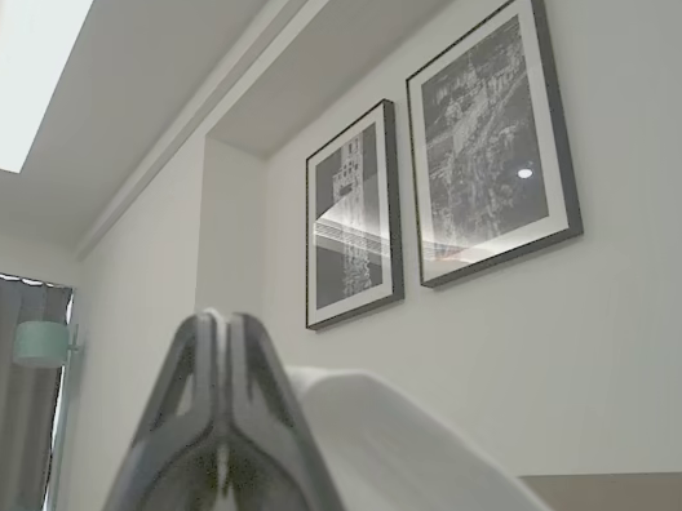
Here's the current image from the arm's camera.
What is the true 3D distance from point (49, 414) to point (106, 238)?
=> Point (49, 414) and point (106, 238) sit about 1.14 metres from each other.
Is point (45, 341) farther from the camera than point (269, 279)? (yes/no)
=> yes
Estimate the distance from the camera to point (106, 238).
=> The distance between the camera and point (106, 238) comes out to 3.40 metres.
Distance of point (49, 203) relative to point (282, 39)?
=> The Euclidean distance from point (282, 39) to point (49, 203) measures 1.96 metres.
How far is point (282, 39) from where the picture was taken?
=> The distance between the camera and point (282, 39) comes out to 2.07 metres.
